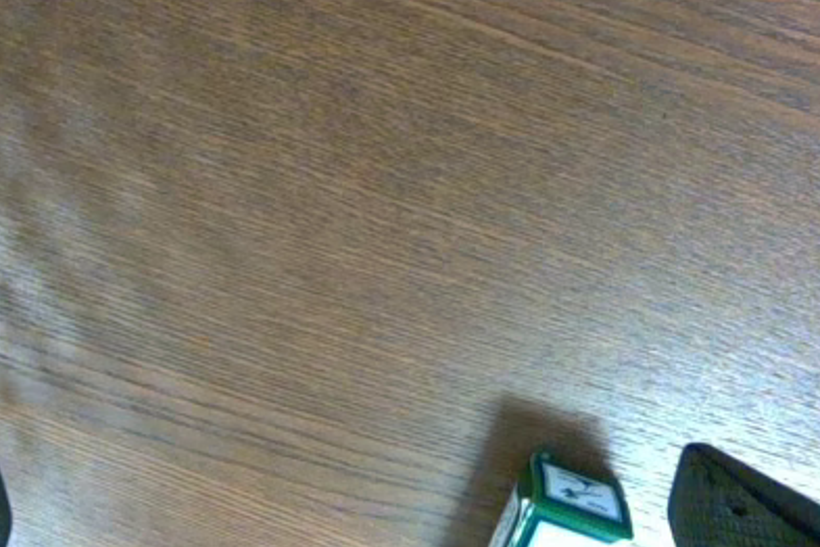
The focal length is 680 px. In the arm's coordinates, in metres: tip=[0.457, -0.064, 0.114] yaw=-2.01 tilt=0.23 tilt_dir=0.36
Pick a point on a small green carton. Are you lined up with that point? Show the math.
Small green carton: pixel (566, 514)
Going straight down, the gripper lands at: (404, 243)
Offset right in the image ≈ 0.053 m
Offset up in the image ≈ -0.075 m
Image right, in the arm's axes = (cos(yaw), sin(yaw)) = (cos(-2.01), sin(-2.01)) = (-0.425, -0.905)
Image up, in the arm's axes = (-sin(yaw), cos(yaw)) = (0.905, -0.425)
Move = offset right * image right + offset up * image up = 0.053 * (-0.425, -0.905) + (-0.075) * (0.905, -0.425) = (-0.090, -0.016) m
Goal = tip + move = (0.457, -0.064) + (-0.090, -0.016) = (0.367, -0.080) m
Distance to move = sqrt((-0.090)^2 + (-0.016)^2) = 0.091 m
Lined up (within 0.02 m)? 0.091 >= 0.02, so no
